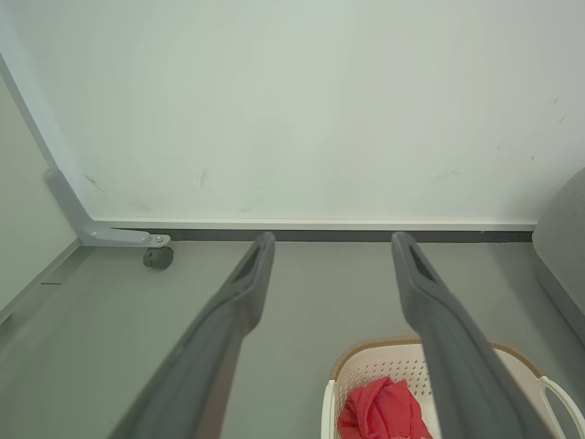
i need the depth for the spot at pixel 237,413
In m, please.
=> 0.483m
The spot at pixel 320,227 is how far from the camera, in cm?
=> 76.4cm
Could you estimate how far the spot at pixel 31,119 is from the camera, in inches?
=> 24.0in
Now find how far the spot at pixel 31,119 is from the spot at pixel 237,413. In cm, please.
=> 67.0cm
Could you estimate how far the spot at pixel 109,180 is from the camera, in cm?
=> 74.0cm
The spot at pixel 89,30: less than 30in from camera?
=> yes
